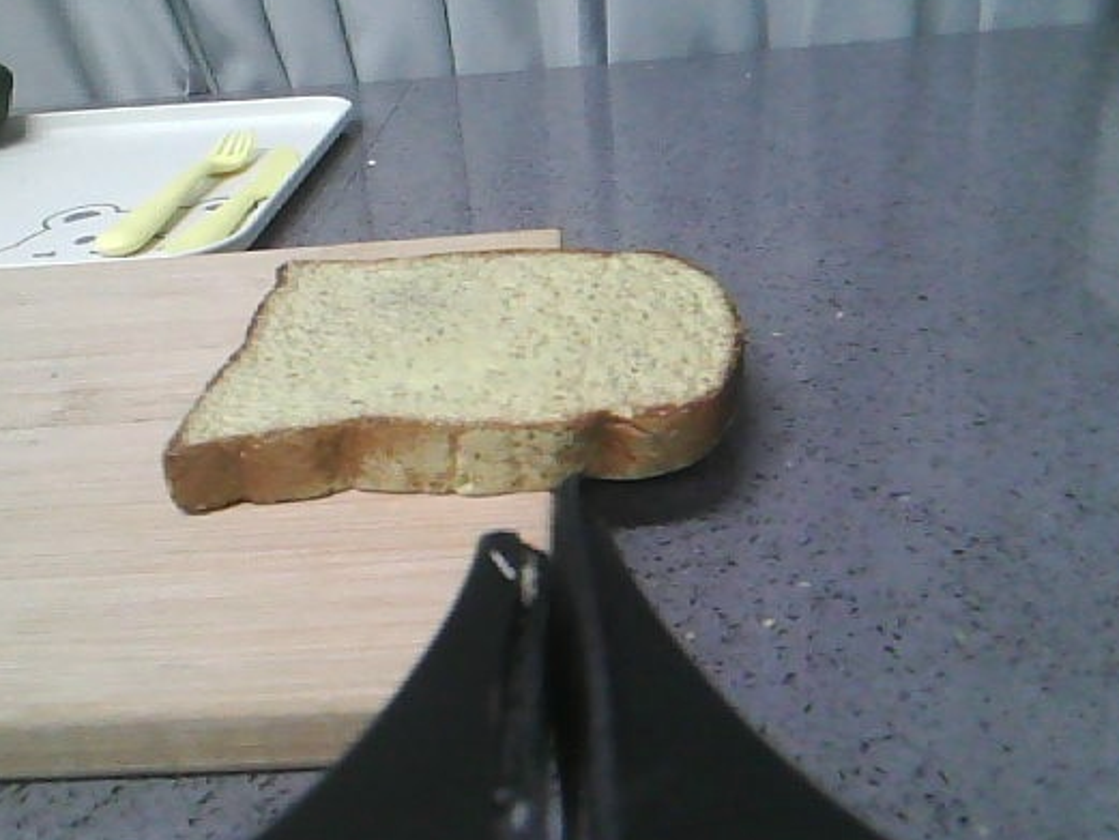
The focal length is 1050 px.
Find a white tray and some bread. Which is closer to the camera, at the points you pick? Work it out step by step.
White tray: at (24, 203), depth ≈ 54.8 cm
Bread: at (492, 370), depth ≈ 27.2 cm
Compare the depths: 27.2 < 54.8
Closer to the camera: bread
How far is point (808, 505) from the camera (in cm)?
26.4
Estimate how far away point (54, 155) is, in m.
0.63
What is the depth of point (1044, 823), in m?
0.18
